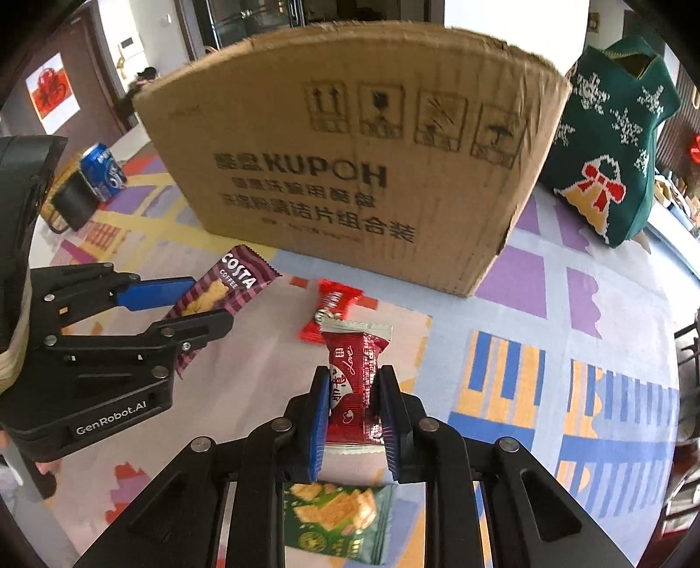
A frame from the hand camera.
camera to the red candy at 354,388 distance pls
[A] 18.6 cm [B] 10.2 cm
[B] 10.2 cm

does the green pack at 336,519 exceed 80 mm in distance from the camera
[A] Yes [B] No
[A] Yes

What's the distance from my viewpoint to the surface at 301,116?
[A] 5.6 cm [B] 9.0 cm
[B] 9.0 cm

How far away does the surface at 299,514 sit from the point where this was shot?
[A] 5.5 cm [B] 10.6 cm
[B] 10.6 cm

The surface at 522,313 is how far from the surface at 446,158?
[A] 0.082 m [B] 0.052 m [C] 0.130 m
[C] 0.130 m

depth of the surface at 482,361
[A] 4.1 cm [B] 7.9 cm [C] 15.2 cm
[C] 15.2 cm

